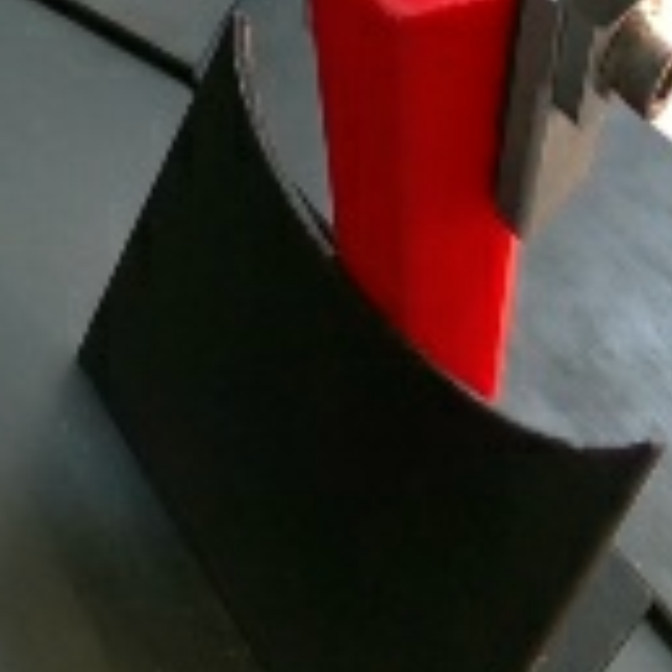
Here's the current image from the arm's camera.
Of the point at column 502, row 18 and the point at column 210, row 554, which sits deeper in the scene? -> The point at column 210, row 554.
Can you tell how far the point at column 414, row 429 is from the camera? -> 15.4 cm.
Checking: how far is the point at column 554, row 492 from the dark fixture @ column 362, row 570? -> 4.0 cm.
